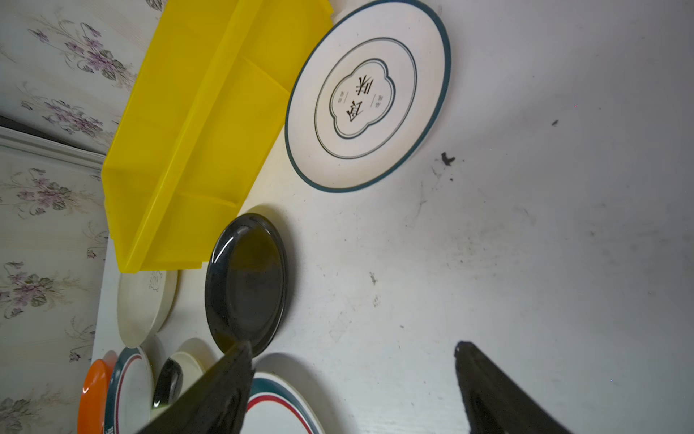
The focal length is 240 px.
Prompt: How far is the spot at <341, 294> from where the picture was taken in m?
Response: 0.225 metres.

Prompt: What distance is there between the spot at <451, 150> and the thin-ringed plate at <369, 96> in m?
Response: 0.102 metres.

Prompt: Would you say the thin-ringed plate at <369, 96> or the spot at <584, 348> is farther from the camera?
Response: The thin-ringed plate at <369, 96>.

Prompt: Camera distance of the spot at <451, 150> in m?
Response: 0.192 metres.

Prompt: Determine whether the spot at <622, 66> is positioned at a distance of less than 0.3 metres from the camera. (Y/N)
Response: Y.

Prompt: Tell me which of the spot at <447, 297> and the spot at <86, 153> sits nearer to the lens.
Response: The spot at <447, 297>.

